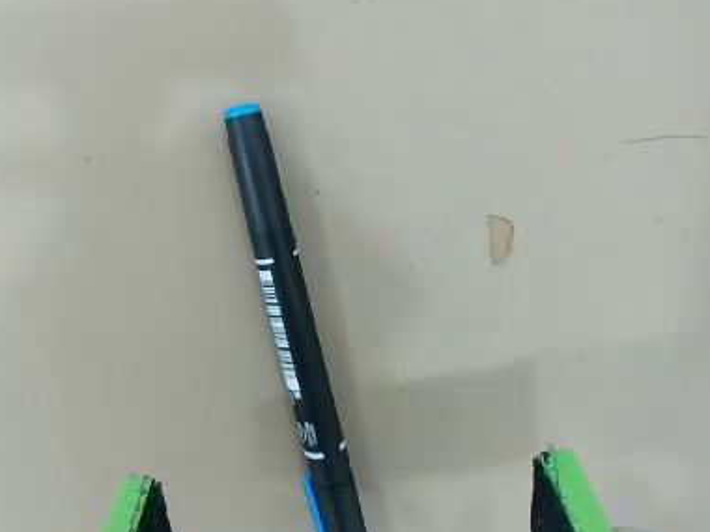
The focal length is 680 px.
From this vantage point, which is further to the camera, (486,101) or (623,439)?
(623,439)

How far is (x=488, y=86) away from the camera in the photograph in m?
0.16

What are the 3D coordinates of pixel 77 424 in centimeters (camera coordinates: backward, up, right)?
(-16.6, -4.2, -7.3)

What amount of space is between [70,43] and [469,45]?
9.8cm

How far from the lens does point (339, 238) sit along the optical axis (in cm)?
16.6

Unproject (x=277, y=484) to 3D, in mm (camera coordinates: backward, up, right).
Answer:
(-176, -59, -21)

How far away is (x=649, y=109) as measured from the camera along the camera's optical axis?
17.0 cm

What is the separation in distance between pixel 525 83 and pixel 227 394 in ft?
0.36

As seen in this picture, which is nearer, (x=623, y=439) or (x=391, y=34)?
(x=391, y=34)

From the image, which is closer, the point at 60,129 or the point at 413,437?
the point at 60,129

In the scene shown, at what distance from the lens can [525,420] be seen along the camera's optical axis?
182 millimetres

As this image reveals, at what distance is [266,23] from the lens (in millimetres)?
154

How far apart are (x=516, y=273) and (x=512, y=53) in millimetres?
57

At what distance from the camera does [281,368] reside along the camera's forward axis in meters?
0.17

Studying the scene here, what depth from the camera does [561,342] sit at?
179 millimetres

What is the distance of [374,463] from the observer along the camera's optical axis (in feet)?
0.59

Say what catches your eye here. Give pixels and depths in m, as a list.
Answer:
- table [4,213]: 0.153 m
- dark pen [296,342]: 0.159 m
